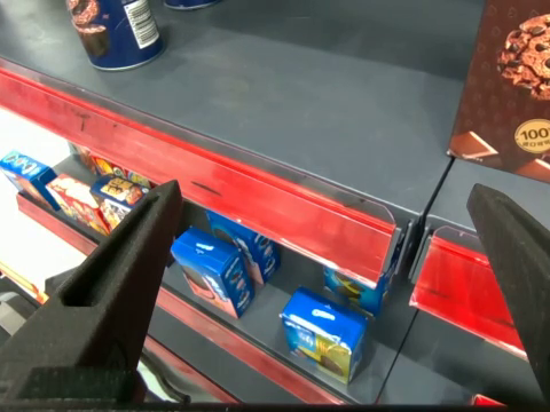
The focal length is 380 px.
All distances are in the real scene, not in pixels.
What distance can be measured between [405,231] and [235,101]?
0.161 metres

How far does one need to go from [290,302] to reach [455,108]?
315 millimetres

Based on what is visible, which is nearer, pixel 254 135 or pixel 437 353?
pixel 254 135

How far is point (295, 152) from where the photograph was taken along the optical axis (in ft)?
0.763

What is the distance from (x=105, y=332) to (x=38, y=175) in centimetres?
84.4

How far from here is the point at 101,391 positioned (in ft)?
0.198

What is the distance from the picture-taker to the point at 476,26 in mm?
318

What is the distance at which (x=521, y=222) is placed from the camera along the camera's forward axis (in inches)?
3.76

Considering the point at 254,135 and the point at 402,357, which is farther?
the point at 402,357

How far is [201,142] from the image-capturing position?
257 millimetres

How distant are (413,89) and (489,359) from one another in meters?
0.429

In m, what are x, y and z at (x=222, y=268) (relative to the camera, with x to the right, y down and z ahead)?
(-0.071, 0.087, 0.524)

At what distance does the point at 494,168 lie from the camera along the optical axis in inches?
7.77

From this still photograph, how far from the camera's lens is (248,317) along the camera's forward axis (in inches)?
23.88

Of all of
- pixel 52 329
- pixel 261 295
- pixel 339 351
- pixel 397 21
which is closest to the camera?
pixel 52 329

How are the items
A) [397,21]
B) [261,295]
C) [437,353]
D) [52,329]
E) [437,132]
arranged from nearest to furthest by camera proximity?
[52,329] → [437,132] → [397,21] → [437,353] → [261,295]

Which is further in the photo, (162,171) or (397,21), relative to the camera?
(397,21)

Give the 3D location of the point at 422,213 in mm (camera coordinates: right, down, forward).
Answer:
(75, 4, 186)

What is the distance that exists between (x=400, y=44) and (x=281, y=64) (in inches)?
4.03

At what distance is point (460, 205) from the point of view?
187 millimetres

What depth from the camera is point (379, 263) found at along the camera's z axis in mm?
200

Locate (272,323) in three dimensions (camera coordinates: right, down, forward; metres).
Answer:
(-0.004, 0.186, 0.593)

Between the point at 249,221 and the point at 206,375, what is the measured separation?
665 millimetres
